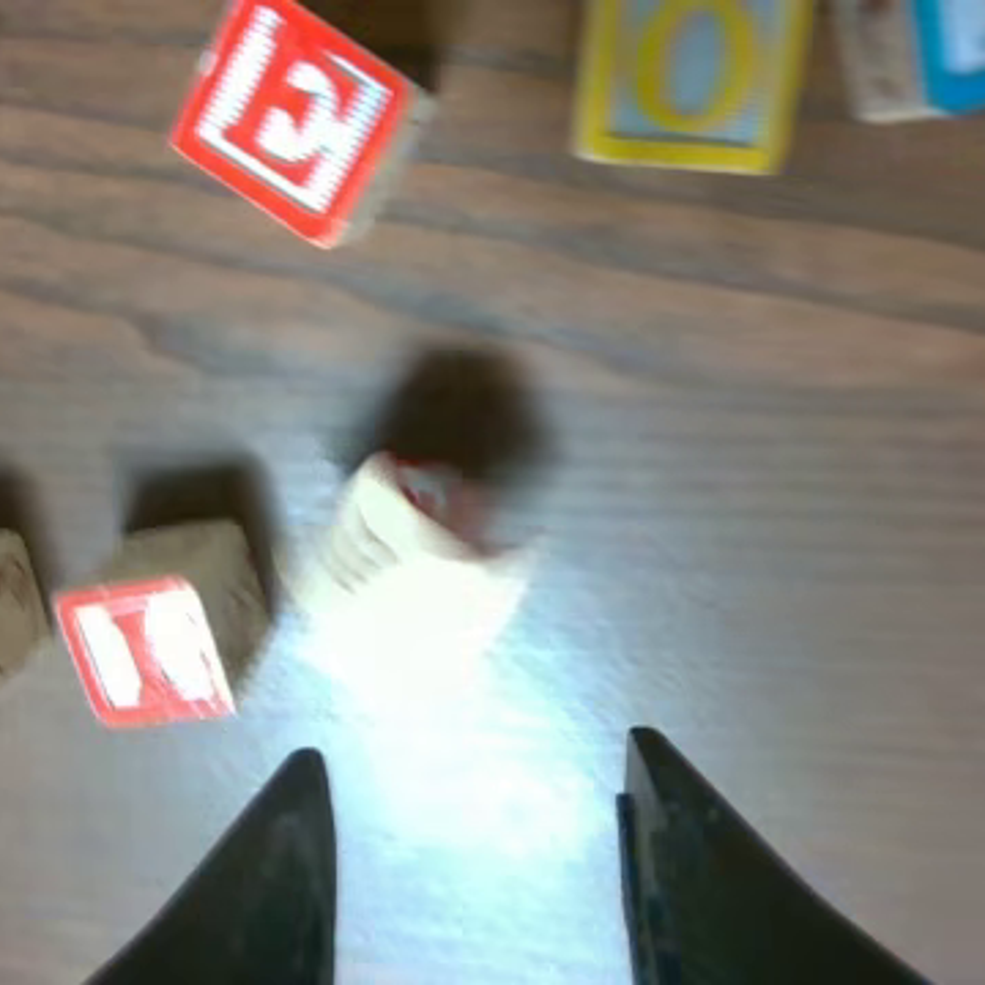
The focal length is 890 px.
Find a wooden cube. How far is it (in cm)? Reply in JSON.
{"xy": [690, 67], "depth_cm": 13.0}
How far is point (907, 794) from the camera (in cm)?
20.4
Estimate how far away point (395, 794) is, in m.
0.216
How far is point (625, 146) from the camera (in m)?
0.135
